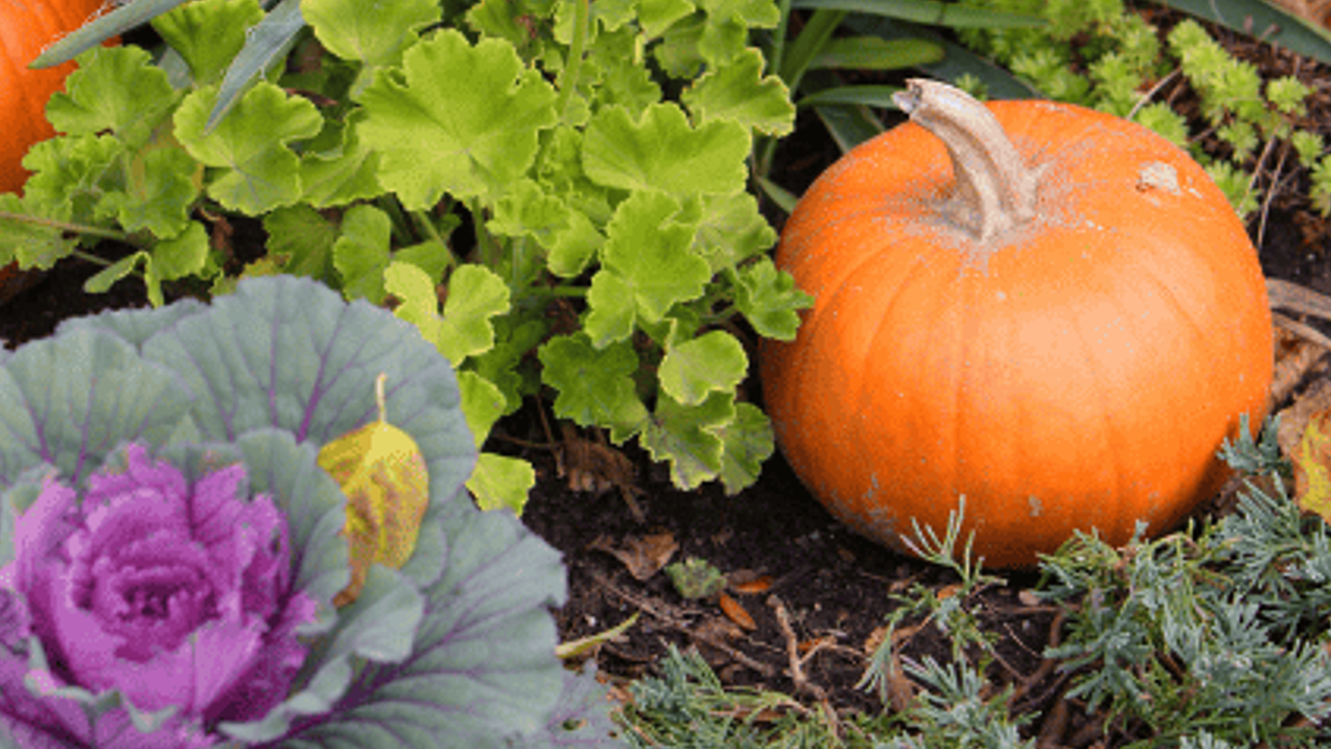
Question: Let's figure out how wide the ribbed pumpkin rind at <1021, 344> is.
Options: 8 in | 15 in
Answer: 8 in

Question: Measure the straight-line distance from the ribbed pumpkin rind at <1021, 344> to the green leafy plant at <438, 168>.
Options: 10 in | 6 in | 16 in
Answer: 10 in

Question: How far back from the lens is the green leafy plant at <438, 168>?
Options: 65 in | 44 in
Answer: 44 in

